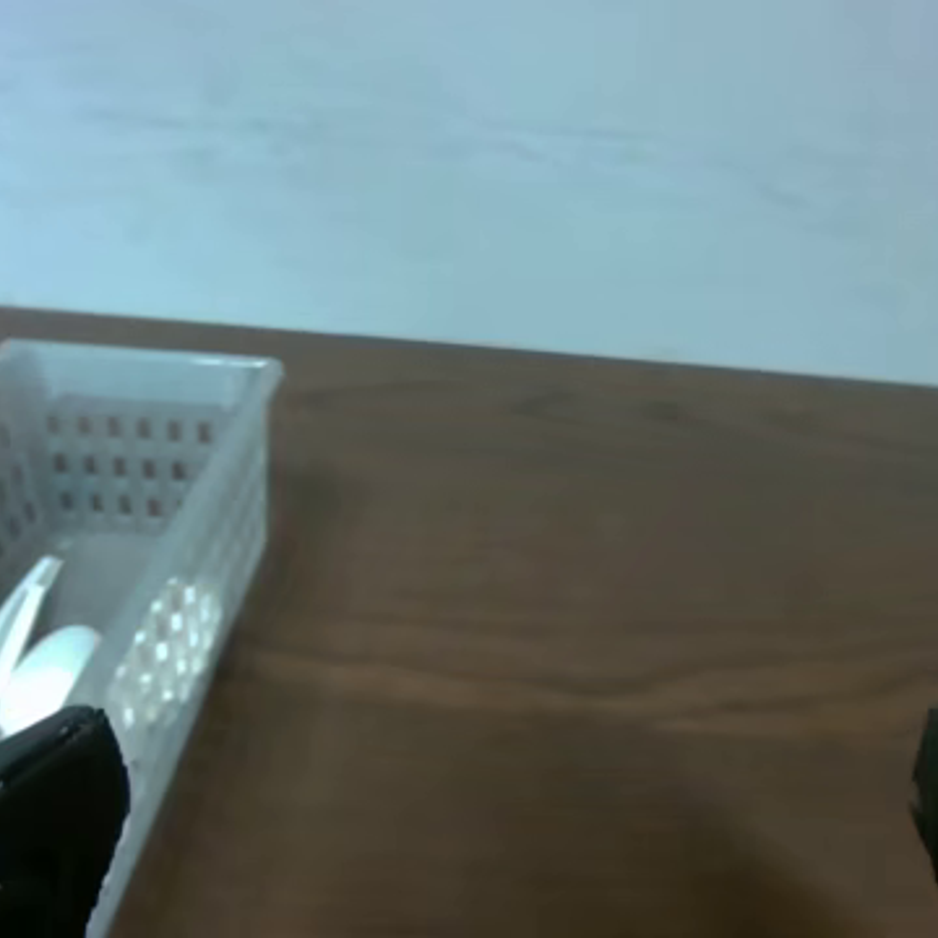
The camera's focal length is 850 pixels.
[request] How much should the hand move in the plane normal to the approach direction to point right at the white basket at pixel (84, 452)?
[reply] left 0.189 m / down 0.080 m
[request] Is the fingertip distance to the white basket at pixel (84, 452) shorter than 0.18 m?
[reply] no
